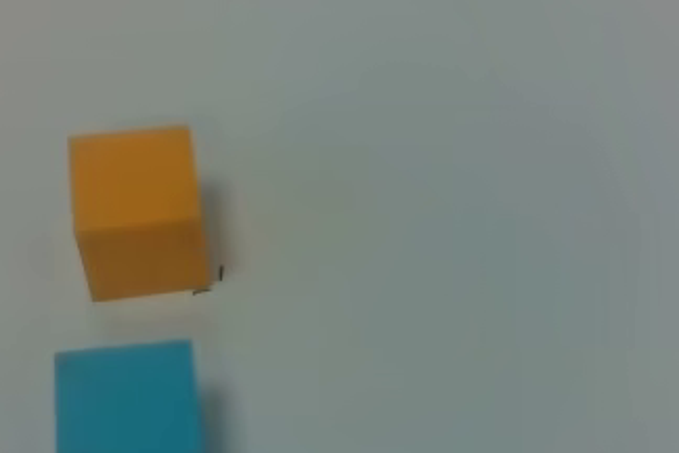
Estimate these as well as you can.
Would the horizontal pixel coordinate of the centre be smaller than that of the blue cube @ [130, 418]? -> no
After turning this image 90 degrees to the right, is the orange matte cube @ [135, 179] in the bottom or top half? -> top
Cutting away the image from the bottom up, is the orange matte cube @ [135, 179] gone before the blue cube @ [130, 418]? -> no
Which half of the photo, right or left, would you crop off to get rid of the orange matte cube @ [135, 179]? -> left
